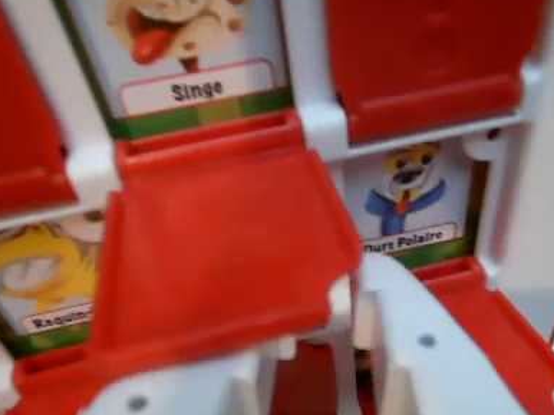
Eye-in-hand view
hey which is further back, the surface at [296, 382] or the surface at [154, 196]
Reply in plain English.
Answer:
The surface at [296, 382] is further away.
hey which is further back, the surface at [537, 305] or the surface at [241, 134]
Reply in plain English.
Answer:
The surface at [537, 305] is further away.
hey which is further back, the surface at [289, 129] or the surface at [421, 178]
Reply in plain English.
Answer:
The surface at [421, 178] is further away.
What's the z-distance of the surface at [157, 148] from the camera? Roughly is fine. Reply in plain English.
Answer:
68 mm or so.
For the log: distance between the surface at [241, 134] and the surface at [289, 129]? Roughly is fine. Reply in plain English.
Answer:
Straight line: 6 mm.
